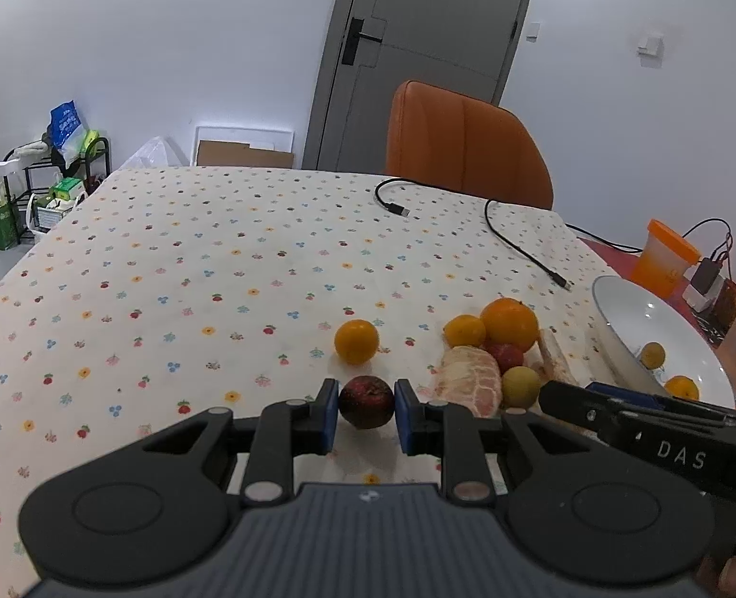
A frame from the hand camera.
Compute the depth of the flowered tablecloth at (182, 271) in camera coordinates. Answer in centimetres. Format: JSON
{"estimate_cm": 23.3}

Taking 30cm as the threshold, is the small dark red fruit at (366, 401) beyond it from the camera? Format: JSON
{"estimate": false}

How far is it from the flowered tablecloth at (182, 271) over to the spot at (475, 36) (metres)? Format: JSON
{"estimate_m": 1.734}

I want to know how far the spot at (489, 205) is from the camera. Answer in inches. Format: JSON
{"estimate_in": 20.1}

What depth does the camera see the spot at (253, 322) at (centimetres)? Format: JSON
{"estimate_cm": 21.1}

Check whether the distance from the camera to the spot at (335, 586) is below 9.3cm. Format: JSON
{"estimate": true}

